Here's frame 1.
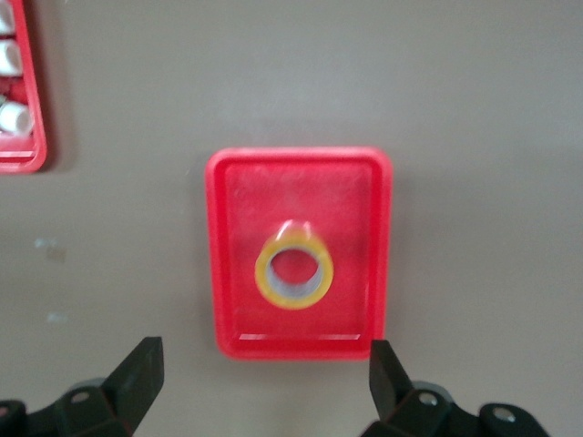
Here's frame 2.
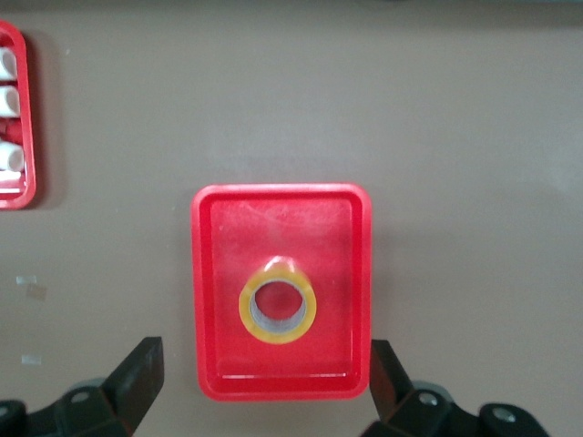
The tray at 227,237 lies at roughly 547 mm from the camera.
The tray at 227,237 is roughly 264 mm across.
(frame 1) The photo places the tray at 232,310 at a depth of 574 mm.
